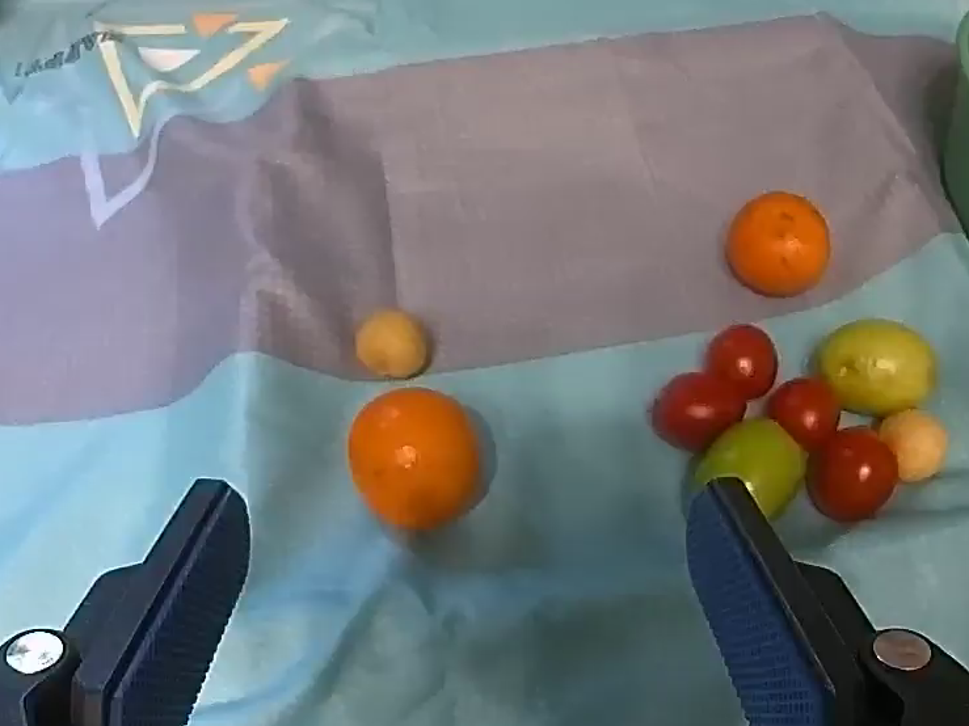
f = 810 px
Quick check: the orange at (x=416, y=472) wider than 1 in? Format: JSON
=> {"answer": true}
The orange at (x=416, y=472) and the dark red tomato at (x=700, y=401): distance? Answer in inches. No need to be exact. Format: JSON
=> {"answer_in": 4}
